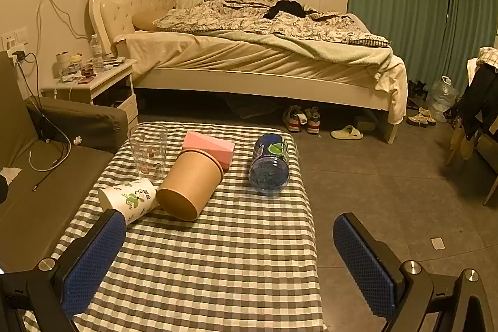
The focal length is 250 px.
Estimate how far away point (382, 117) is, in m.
1.639
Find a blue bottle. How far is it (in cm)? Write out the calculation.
Position in the image: (270, 169)
Edges: (251, 164), (288, 164)
Size in pixels = 288 − 251 = 37 px
Actual size ≈ 6.4 cm
Distance from the camera = focal length × actual size / size in pixels = 250 × 6.4 / 37 = 43.2 cm
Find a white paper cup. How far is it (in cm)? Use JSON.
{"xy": [135, 198], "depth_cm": 34.6}
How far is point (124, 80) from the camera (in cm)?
145.2
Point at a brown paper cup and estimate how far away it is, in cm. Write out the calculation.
Position in the image: (195, 174)
Edges: (170, 213), (208, 154)
Size in pixels = √((208 − 170)² + (213 − 154)²) = 70 px
Actual size ≈ 11.3 cm
Distance from the camera = focal length × actual size / size in pixels = 250 × 11.3 / 70 = 40.4 cm
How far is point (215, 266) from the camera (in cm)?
31.6
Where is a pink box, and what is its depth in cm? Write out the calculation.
Position in the image: (220, 148)
Edges: (184, 139), (232, 157)
Size in pixels = √((232 − 184)² + (157 − 139)²) = 51 px
Actual size ≈ 9.8 cm
Distance from the camera = focal length × actual size / size in pixels = 250 × 9.8 / 51 = 48.0 cm
